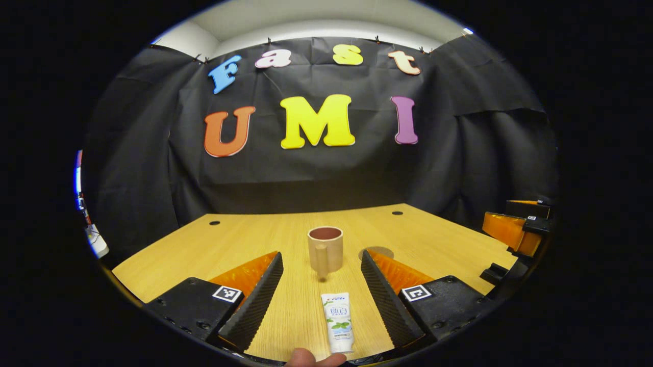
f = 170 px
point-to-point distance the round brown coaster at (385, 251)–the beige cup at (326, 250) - 19 cm
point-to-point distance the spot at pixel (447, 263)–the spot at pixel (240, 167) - 84 cm
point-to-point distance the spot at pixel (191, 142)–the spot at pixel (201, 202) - 36 cm
